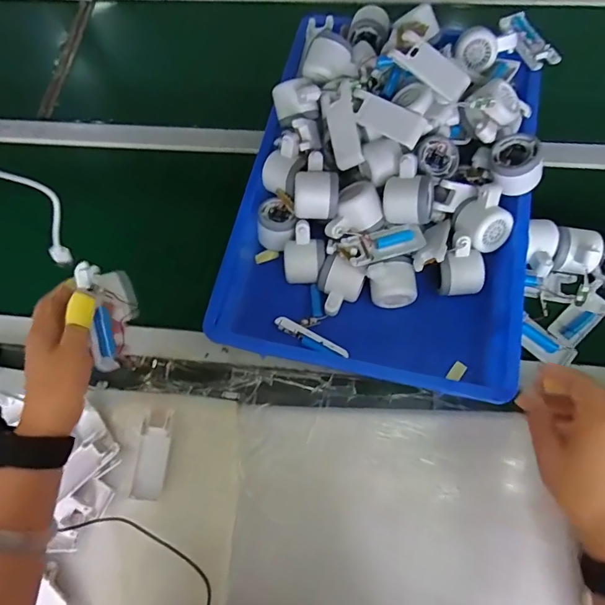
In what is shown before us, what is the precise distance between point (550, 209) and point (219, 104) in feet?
2.089

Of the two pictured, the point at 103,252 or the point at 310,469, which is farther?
the point at 103,252

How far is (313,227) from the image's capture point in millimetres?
575

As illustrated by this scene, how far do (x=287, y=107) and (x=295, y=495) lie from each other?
1.672 ft

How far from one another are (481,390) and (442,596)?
24.5 centimetres

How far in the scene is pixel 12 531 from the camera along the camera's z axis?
34.2 centimetres

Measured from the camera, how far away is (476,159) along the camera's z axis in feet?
1.882

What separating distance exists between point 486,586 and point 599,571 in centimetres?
21.3

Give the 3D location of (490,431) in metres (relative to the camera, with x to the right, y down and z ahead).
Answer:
(0.227, 0.156, 0.528)

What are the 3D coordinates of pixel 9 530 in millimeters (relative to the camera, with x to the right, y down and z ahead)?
(-230, 179, 341)

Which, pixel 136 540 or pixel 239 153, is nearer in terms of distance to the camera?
pixel 136 540

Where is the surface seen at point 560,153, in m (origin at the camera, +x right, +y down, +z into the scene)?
(0.397, -0.230, 0.671)

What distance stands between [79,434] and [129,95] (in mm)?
649

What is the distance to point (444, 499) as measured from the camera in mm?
535

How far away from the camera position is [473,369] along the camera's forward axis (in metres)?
0.543

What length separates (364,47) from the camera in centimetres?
62.2

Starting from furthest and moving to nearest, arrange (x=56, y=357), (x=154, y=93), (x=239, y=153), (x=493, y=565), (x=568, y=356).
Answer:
(x=154, y=93) > (x=239, y=153) > (x=568, y=356) > (x=493, y=565) > (x=56, y=357)

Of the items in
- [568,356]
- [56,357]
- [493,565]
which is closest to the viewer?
[56,357]

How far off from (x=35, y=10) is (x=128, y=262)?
24.44 inches

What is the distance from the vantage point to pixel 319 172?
1.822 feet

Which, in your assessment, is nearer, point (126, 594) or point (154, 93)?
point (126, 594)

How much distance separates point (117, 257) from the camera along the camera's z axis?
27.63 inches

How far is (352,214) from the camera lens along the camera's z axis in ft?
1.812
